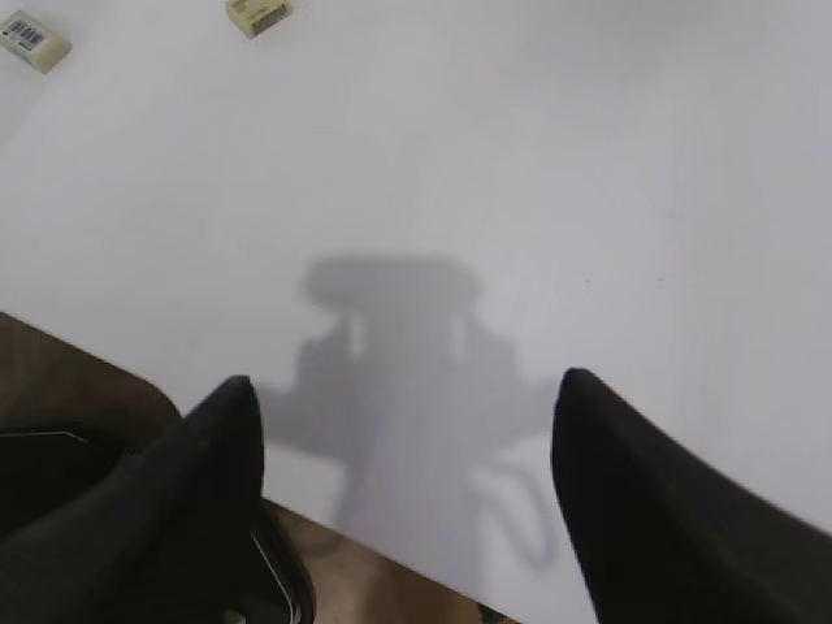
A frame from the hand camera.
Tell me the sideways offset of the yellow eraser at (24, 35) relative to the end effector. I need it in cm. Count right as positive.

-20.5

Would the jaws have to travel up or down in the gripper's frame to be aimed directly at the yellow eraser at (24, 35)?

up

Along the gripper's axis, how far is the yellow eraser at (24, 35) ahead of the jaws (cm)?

27.9

